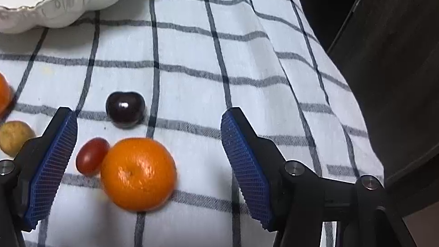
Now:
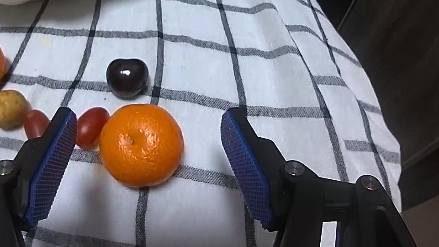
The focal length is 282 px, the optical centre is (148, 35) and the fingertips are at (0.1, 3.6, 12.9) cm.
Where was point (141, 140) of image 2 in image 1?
[138, 172]
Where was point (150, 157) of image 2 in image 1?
[146, 187]
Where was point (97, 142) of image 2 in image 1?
[98, 169]
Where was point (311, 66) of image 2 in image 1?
[299, 95]
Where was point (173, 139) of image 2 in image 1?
[167, 170]
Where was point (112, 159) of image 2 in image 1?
[112, 187]
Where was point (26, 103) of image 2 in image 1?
[31, 133]
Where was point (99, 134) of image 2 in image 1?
[100, 164]
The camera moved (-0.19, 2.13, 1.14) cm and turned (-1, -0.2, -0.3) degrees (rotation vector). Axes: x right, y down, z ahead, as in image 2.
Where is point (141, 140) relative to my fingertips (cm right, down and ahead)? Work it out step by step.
Same point in image 1: (138, 172)
Lens distortion: too large to triangulate
Depth by eye ≈ 13.6 cm
Right of the camera ≈ -0.3 cm
Down from the camera ≈ 5.3 cm
Offset = (right, down, depth) - fingertips = (-0.3, 5.3, 13.6) - (0.1, 3.6, 12.9) = (-0.4, 1.7, 0.7) cm
Would closing now pinch that exact spot? maybe
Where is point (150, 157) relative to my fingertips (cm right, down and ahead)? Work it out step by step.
Same point in image 1: (146, 187)
Lens distortion: too large to triangulate
Depth by eye ≈ 13.2 cm
Right of the camera ≈ 0.1 cm
Down from the camera ≈ 6.1 cm
Offset = (right, down, depth) - fingertips = (0.1, 6.1, 13.2) - (0.1, 3.6, 12.9) = (0.0, 2.5, 0.3) cm
Would closing now pinch that exact spot? no
